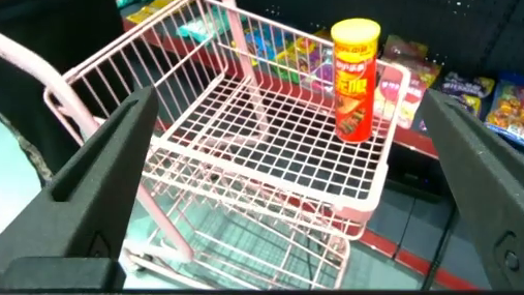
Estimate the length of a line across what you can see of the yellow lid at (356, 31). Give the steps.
Physical size ~ 7.0 cm
Edge pixels: (331, 31), (379, 31)
Size in the image = 379 - 331 = 48 px
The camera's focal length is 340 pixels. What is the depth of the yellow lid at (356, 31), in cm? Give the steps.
Depth = focal length * physical size / size in the image = 340 * 7.0 / 48 = 49.6 cm
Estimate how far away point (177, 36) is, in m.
1.06
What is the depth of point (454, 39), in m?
0.88
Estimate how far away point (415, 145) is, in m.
0.76
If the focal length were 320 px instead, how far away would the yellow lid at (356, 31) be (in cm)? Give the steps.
Depth = focal length * physical size / size in the image = 320 * 7.0 / 48 = 46.7 cm
